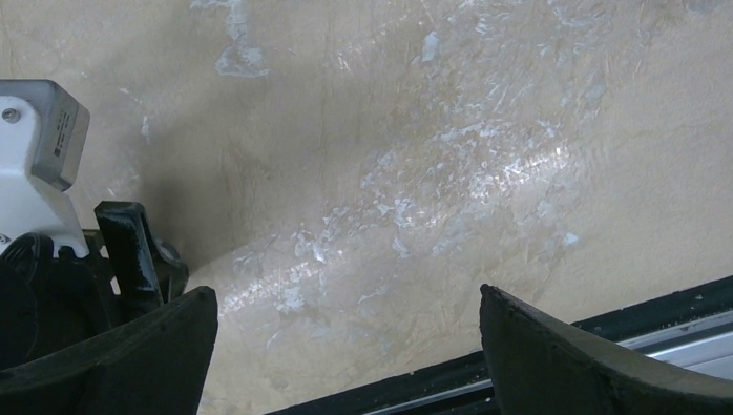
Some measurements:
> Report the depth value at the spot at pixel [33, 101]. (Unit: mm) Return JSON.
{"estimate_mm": 175}
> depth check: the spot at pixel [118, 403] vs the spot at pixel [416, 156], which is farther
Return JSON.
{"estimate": "spot at pixel [416, 156]"}
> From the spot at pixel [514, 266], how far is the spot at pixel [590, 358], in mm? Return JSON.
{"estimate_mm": 225}
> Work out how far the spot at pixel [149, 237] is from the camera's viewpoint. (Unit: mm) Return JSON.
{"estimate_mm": 228}
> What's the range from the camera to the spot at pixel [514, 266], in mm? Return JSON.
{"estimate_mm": 304}
